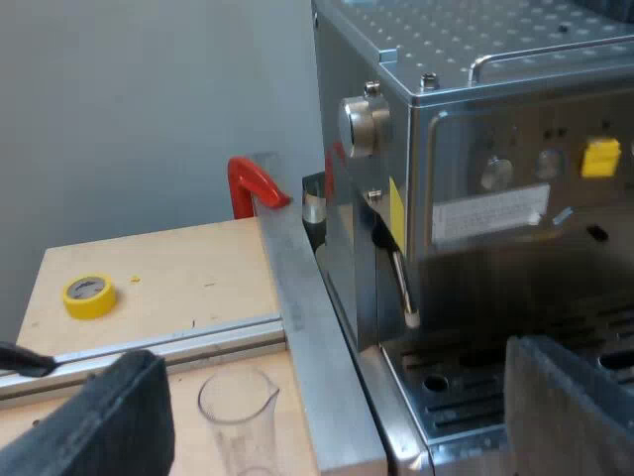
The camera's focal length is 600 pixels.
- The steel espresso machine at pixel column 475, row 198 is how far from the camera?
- Somewhere near 34 cm.
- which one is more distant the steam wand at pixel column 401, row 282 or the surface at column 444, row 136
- The steam wand at pixel column 401, row 282 is further.
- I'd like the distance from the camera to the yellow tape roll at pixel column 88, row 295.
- About 68 cm from the camera.
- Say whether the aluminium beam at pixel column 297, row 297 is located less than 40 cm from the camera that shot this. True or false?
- False.
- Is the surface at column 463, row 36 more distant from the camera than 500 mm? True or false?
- False.
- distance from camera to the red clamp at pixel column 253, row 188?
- 77 cm, roughly.
